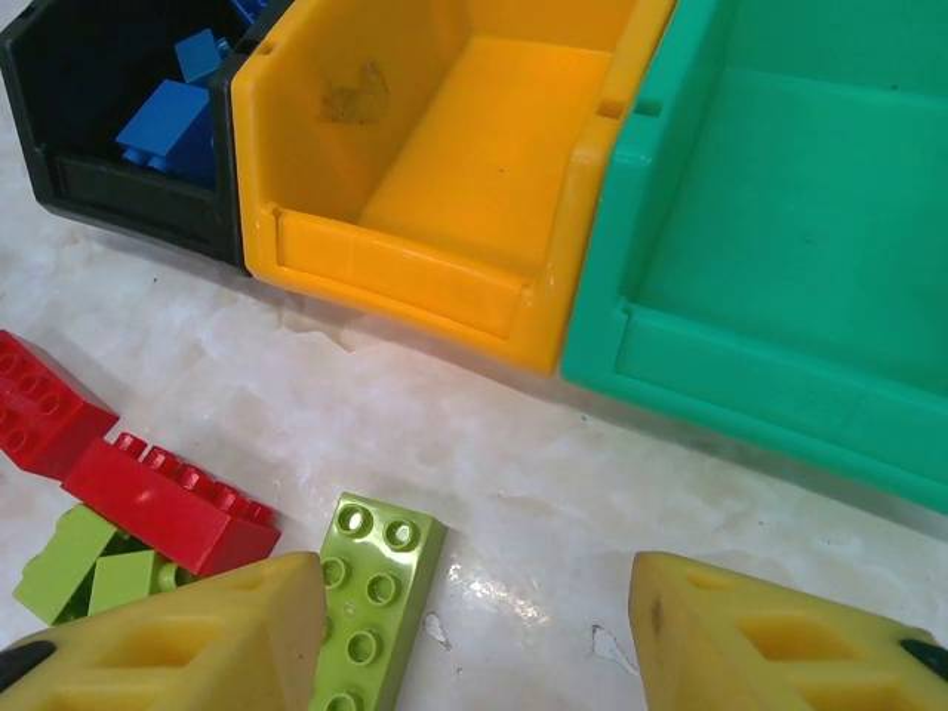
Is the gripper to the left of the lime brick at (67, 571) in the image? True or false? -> False.
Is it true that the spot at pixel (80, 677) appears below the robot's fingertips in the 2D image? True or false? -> True.
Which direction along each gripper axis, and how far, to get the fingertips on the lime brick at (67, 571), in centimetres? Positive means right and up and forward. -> (-12.4, -6.2, 6.2)
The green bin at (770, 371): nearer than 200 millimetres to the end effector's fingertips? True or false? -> True.
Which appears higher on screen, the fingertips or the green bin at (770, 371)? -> The green bin at (770, 371).
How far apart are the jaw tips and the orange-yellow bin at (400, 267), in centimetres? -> 11.7
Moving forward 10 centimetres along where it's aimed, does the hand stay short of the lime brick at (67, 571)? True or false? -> False.
